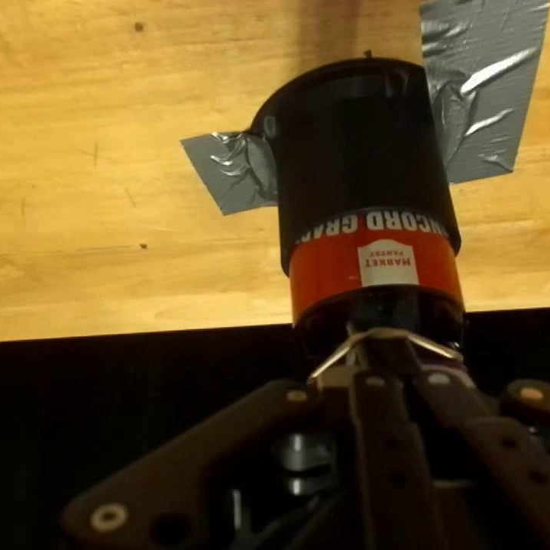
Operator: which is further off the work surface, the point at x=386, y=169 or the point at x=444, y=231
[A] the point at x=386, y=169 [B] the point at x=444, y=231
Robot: [B]
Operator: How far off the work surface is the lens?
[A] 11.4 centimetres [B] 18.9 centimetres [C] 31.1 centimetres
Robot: [B]
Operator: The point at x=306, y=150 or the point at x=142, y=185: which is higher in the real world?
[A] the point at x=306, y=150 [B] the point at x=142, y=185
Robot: [A]
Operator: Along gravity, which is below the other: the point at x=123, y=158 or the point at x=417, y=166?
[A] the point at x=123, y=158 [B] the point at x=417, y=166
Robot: [A]
